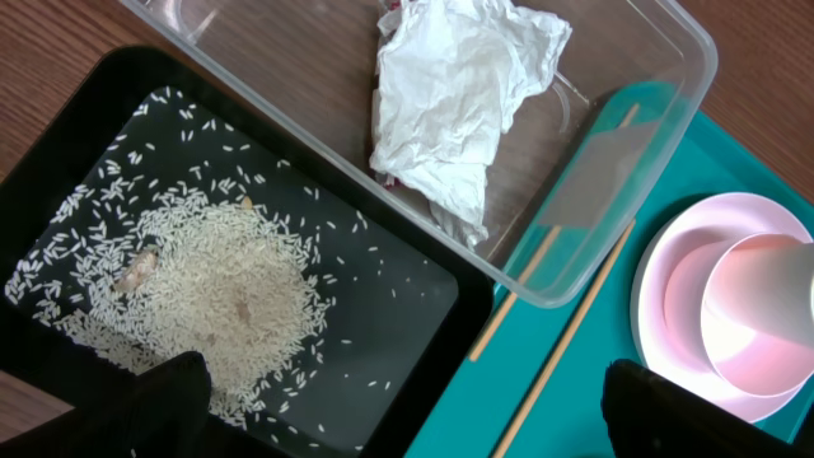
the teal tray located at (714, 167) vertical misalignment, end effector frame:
3.2cm down
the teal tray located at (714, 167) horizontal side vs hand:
right
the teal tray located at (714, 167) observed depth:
34.7cm
